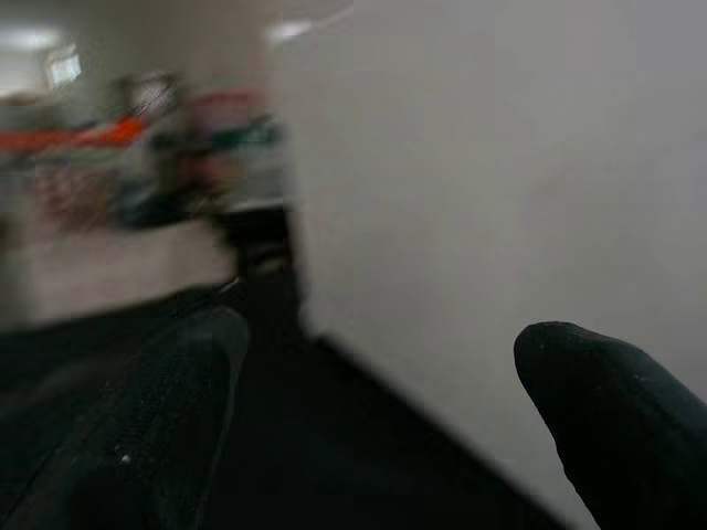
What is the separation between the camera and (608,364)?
0.244 ft

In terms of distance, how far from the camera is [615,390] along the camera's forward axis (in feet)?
0.232

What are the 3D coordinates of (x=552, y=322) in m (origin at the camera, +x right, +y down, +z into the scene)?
(0.042, 0.013, 0.096)

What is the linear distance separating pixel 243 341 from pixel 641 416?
0.076m

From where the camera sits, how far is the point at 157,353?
0.244ft

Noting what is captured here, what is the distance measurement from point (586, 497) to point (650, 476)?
2.1cm

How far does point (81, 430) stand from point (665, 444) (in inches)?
3.14

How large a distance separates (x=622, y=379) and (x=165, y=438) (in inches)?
2.75

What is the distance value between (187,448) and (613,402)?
66 mm

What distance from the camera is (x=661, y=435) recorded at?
6.2 centimetres

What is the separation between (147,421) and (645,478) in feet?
0.231

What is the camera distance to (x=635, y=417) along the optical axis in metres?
0.066

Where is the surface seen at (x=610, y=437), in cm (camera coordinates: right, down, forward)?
(4.0, 2.7, 7.1)

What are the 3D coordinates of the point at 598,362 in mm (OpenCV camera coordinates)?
(41, 17, 76)

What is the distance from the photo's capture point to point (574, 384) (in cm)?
8.1

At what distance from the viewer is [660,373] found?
71 mm

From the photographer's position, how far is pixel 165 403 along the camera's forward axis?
65 millimetres

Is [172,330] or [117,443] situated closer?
[117,443]

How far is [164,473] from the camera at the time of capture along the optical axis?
0.205 feet
